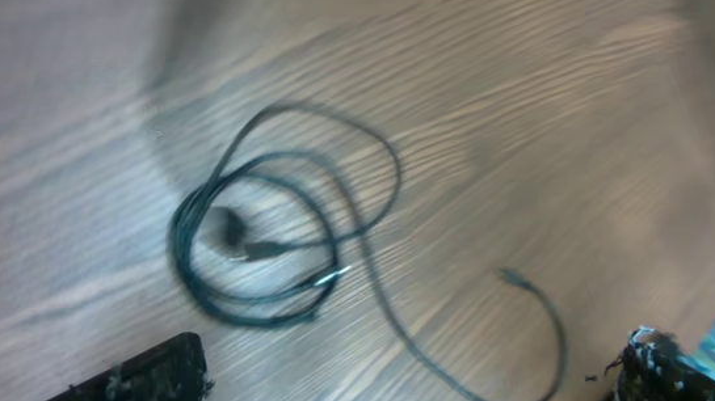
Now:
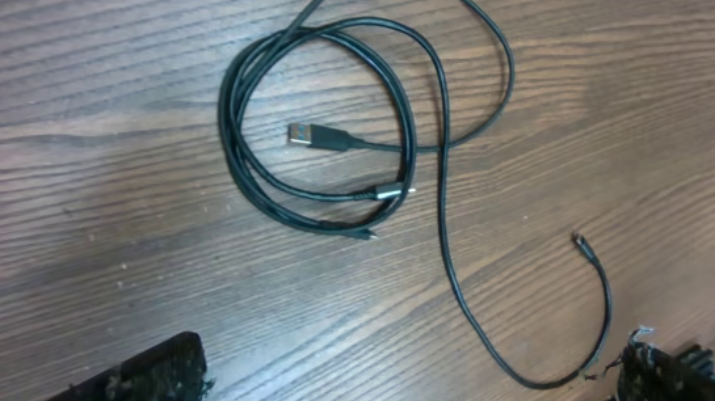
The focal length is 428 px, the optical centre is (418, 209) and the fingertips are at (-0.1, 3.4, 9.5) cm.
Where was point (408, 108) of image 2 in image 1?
[322, 210]
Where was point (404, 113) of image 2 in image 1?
[320, 215]
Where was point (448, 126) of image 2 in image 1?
[360, 214]
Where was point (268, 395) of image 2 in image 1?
out of view
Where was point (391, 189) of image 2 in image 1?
[325, 275]
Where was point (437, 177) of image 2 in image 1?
[364, 256]
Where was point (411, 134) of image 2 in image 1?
[331, 229]
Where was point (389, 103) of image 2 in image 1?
[306, 211]
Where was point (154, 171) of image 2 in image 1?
[125, 319]
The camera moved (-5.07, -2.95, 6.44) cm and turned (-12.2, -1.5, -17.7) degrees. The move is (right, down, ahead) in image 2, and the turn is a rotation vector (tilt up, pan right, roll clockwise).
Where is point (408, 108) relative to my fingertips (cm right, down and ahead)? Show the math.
In image 1: (322, 210)
Lens distortion: small
Corrected for the turn = (322, 210) rotated by (12.2, 1.5, 17.7) degrees = (349, 91)
Parallax in x = 349 - 408 = -59 px
Pixels from centre = 349 - 418 = -69 px
Depth = (focal length * move right - pixels from centre * move ahead) / parallax = (428 * (-5.07) - (-69) * 6.44) / (-59) = (-2169.96 - (-444.36)) / (-59) = -1725.6 / (-59) = 29.2 cm
Right of the camera = (x - centre x) * depth / focal length = (408 - 418) * 29.2 / 428 = -0.7 cm
Down from the camera = (y - centre y) * depth / focal length = (108 - 209) * 29.2 / 428 = -6.9 cm
From the fingertips = (right, down, depth) - fingertips = (-0.7, -6.9, 29.2) - (-0.1, 3.4, 9.5) = (-0.6, -10.3, 19.7) cm
Would the fingertips close on that exact spot? no
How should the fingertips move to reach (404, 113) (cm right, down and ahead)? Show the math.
In image 1: (320, 215)
Lens distortion: small
Corrected for the turn = (320, 215) rotated by (12.2, 1.5, 17.7) degrees = (346, 95)
Parallax in x = 346 - 404 = -58 px
Pixels from centre = 346 - 418 = -72 px
Depth = (focal length * move right - pixels from centre * move ahead) / parallax = (428 * (-5.07) - (-72) * 6.44) / (-58) = (-2169.96 - (-463.68)) / (-58) = -1706.28 / (-58) = 29.4 cm
Right of the camera = (x - centre x) * depth / focal length = (404 - 418) * 29.4 / 428 = -1.0 cm
Down from the camera = (y - centre y) * depth / focal length = (113 - 209) * 29.4 / 428 = -6.6 cm
From the fingertips = (right, down, depth) - fingertips = (-1.0, -6.6, 29.4) - (-0.1, 3.4, 9.5) = (-0.9, -10.0, 19.9) cm
Would the fingertips close on that exact spot? no
